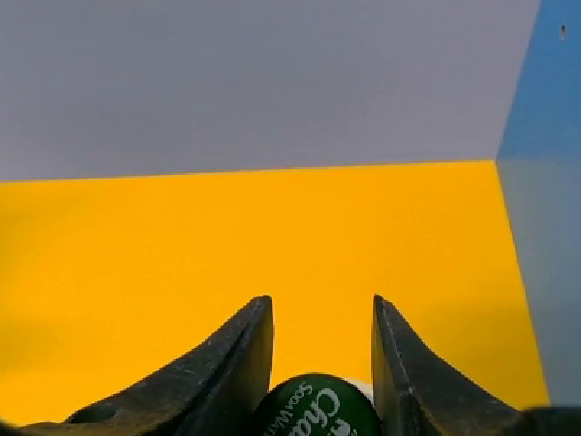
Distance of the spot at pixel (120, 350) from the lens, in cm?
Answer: 31.2 centimetres.
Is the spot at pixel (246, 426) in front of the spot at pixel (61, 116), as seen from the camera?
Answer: Yes.
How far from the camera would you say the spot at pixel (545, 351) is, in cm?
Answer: 27.6 centimetres.
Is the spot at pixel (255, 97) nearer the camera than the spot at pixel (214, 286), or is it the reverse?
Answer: The spot at pixel (214, 286).
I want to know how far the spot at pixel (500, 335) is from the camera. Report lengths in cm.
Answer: 29.2 centimetres.
